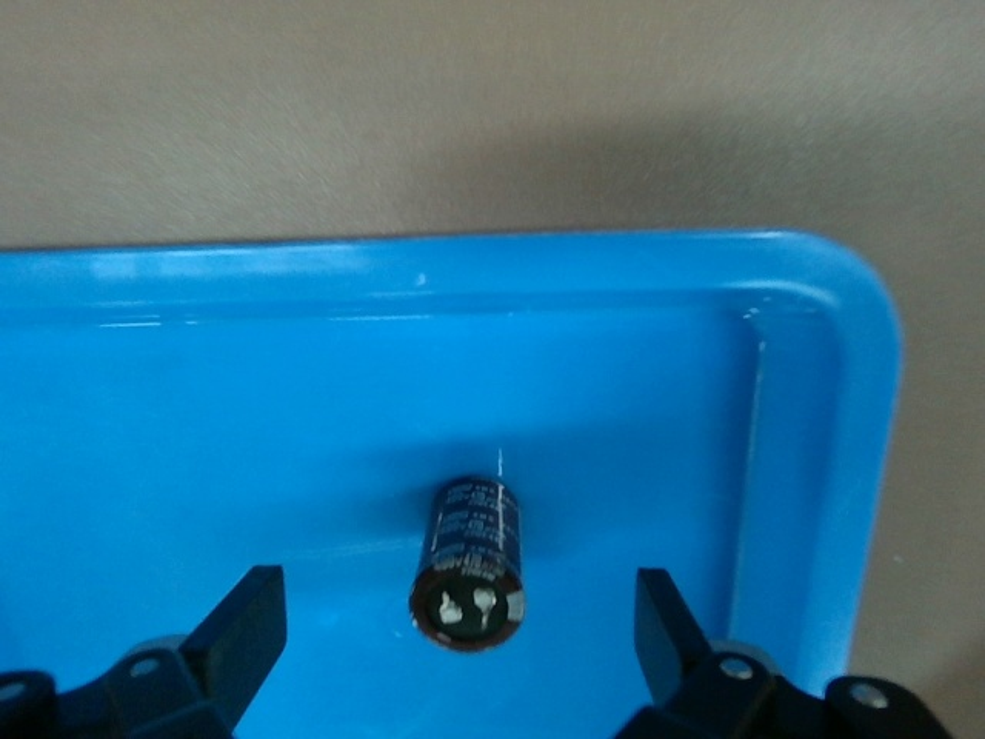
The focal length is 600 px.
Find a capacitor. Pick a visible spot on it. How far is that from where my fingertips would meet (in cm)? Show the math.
Where the fingertips would meet: at (459, 601), depth: about 16.4 cm
Capacitor: at (471, 542), depth: about 15.8 cm
Forward = object depth - fingertip depth = 15.8 - 16.4 = -0.6 cm
Right of the fingertips: about 0.4 cm
Down from the fingertips: about -1.8 cm
Straight-line distance = sqrt(forward^2 + right^2 + down^2) = sqrt((-0.6)^2 + 0.4^2 + (-1.8)^2) = 1.9 cm
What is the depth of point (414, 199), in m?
0.171
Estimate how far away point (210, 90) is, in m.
0.162
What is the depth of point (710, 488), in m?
0.196
